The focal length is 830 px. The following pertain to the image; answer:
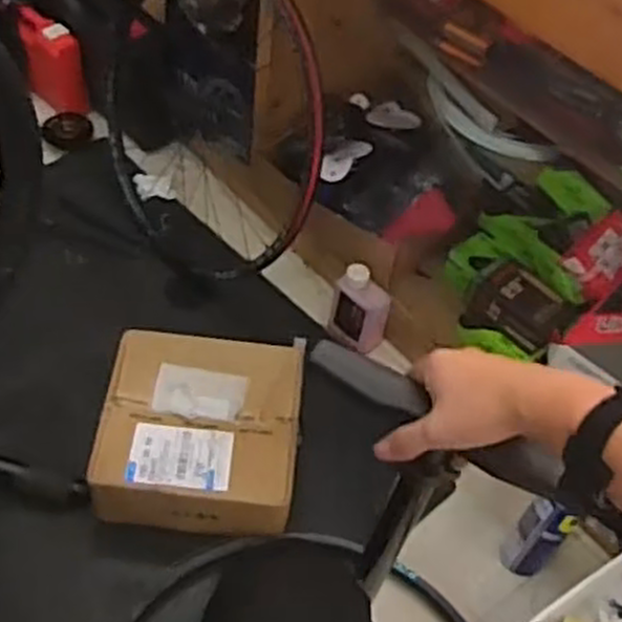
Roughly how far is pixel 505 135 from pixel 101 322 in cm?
75.5

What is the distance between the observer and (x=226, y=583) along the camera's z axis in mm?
692

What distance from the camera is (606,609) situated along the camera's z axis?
4.016 feet

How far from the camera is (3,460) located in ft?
3.832

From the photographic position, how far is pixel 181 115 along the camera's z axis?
1.569 meters

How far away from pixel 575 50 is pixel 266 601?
2.097 feet

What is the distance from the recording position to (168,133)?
5.233 feet

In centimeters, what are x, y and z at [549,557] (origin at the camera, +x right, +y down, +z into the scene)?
(34.4, 36.2, 120.9)

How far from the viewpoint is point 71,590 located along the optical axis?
1.051 meters

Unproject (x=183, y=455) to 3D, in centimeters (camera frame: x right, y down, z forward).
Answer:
(-18.4, 20.8, 116.2)

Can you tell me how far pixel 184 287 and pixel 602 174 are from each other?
682 millimetres

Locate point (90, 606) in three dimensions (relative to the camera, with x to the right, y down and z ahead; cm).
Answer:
(-29.0, 38.9, 105.2)

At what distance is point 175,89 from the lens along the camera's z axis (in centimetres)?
155.9

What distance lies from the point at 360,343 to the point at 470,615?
0.501m

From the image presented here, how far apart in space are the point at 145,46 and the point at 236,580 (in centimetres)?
114.4

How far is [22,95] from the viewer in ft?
3.443

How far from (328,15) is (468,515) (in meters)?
0.822

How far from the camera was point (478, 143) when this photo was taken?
4.918 ft
